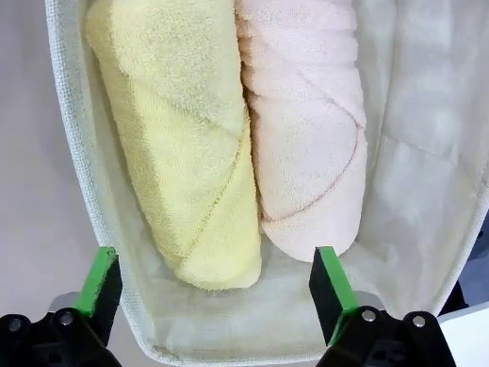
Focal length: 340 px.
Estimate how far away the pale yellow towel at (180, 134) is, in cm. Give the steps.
Actual size ≈ 7.4 cm
Edges: (119, 143), (248, 126)
Apparent size = √((248 - 119)² + (143 - 126)²) = 130 px
Distance = focal length × actual size / apparent size = 340 × 7.4 / 130 = 19.4 cm
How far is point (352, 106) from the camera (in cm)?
18.2
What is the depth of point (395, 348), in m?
0.087
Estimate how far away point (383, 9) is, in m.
0.207
